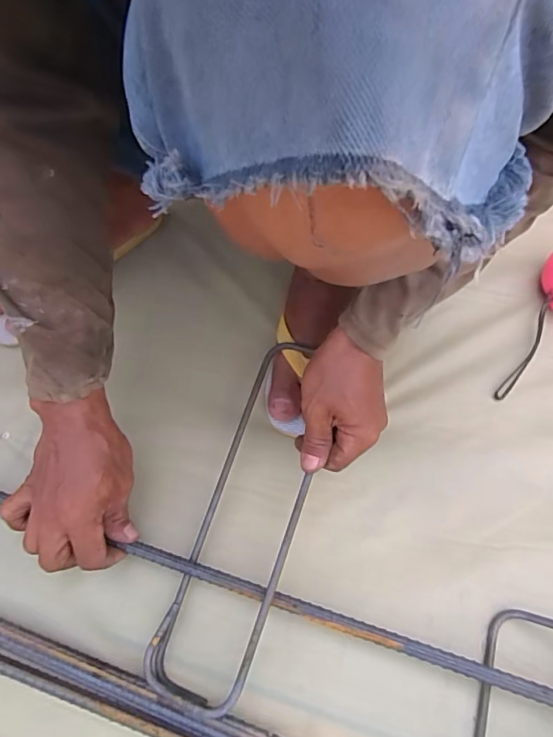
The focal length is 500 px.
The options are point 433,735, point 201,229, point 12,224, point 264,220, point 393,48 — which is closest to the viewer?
point 393,48

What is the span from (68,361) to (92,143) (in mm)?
148

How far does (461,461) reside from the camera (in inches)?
19.52

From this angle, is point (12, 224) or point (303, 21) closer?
point (303, 21)

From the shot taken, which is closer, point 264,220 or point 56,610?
point 264,220

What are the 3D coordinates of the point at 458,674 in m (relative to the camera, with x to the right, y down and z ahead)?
(0.142, 0.239, 0.387)

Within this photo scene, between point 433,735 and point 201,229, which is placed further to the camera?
point 201,229

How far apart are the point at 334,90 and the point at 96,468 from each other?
0.332 m

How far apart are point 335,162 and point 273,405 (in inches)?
14.66

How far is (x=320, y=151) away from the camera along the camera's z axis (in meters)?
0.119

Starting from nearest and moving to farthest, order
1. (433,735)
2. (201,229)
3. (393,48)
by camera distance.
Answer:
(393,48), (433,735), (201,229)

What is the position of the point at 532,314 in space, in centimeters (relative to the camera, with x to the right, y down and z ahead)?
(28.6, -6.1, 55.3)

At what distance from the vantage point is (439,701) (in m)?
0.384

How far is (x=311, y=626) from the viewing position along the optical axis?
1.298ft

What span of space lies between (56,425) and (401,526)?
0.308 m

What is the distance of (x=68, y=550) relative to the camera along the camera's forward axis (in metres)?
0.391

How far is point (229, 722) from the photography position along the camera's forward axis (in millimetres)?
360

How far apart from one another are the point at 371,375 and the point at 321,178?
0.954 feet

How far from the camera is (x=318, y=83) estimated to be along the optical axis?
4.56 inches

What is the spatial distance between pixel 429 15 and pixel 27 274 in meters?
0.299

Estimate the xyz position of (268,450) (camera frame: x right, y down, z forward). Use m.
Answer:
(-0.008, 0.078, 0.471)

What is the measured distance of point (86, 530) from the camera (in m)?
0.371

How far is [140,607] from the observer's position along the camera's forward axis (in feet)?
1.376
